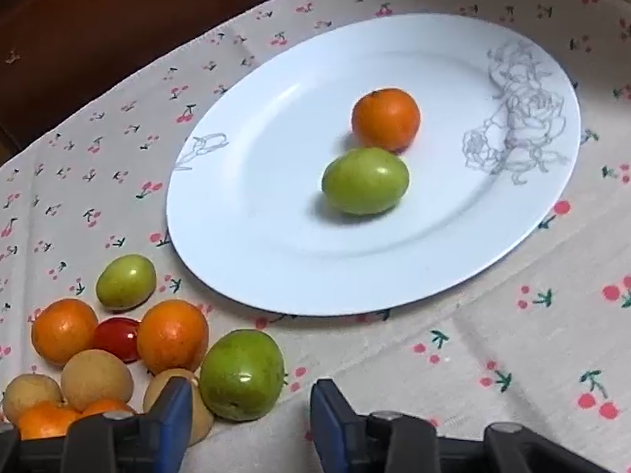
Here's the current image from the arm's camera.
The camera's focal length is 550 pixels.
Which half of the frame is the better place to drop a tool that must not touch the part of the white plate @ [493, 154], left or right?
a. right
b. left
b. left
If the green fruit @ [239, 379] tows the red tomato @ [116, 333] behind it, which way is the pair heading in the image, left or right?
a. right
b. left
a. right
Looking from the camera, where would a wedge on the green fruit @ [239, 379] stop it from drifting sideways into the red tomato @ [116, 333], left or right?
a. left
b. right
a. left
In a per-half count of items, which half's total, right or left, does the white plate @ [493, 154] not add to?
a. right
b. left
b. left
